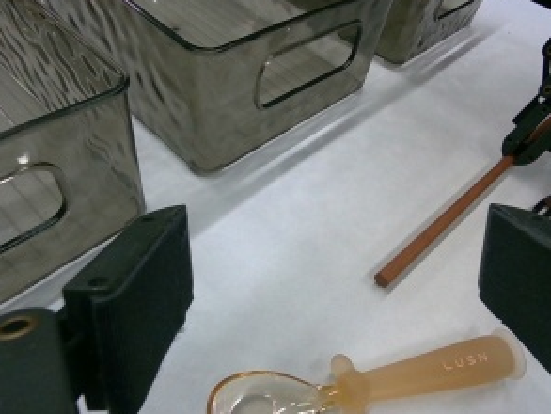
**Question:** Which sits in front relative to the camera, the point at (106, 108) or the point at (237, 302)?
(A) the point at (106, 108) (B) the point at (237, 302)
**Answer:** A

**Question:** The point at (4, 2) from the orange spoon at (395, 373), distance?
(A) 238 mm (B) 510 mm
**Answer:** A

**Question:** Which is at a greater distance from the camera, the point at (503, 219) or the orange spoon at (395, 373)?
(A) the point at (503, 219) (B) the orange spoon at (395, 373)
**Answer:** B

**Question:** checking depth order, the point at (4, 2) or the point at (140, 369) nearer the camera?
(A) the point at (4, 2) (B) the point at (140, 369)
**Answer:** B

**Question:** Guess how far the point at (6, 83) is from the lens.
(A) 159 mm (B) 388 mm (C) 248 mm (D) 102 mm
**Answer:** C

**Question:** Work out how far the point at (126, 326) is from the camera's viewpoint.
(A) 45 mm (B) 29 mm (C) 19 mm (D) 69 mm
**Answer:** D

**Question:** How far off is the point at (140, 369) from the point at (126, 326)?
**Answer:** 11 mm

